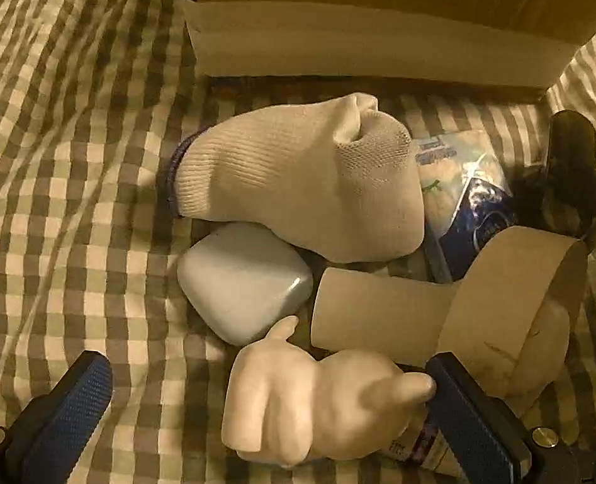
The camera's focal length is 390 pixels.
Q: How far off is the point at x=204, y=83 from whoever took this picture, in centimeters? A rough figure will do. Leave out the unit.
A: 20
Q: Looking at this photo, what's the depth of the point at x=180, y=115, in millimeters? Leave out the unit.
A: 191
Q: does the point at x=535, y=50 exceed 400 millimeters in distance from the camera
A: No.
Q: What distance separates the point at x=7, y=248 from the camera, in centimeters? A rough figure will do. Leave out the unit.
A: 15
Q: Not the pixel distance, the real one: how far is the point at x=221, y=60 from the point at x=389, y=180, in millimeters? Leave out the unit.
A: 104
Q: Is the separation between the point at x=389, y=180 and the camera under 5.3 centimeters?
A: No.
